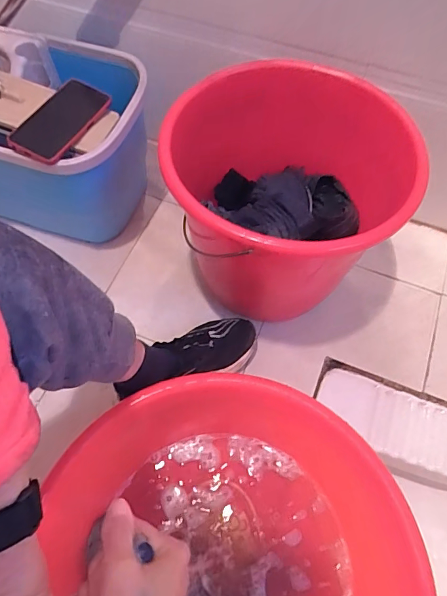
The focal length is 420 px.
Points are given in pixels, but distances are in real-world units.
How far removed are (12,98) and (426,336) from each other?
825 millimetres

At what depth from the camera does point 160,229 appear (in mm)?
872

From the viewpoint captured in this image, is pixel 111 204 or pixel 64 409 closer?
pixel 64 409

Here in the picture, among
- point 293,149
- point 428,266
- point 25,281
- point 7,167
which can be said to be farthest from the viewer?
point 428,266

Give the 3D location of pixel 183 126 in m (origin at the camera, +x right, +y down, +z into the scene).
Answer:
(-0.063, -0.275, 0.664)

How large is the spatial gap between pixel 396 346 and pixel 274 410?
0.324 metres

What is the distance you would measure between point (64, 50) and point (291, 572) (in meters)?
0.941

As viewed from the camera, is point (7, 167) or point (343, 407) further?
point (343, 407)

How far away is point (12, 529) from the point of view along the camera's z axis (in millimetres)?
243

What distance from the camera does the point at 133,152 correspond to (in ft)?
2.752

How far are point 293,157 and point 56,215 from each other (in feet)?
1.450

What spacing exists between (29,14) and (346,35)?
65.1cm

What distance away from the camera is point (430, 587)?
0.478 m

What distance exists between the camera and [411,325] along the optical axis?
0.805 m

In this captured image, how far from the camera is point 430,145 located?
825mm

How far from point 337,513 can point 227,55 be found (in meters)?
0.802

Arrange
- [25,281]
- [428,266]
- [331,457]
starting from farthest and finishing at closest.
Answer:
[428,266], [331,457], [25,281]

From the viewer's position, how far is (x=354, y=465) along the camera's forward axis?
0.564 meters

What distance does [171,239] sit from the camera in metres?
0.864

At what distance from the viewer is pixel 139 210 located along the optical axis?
36.48 inches

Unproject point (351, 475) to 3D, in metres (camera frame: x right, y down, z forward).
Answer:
(0.177, 0.246, 0.575)

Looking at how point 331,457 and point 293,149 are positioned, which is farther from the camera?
point 293,149

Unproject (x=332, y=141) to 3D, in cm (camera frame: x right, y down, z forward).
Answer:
(18.0, -25.9, 68.4)
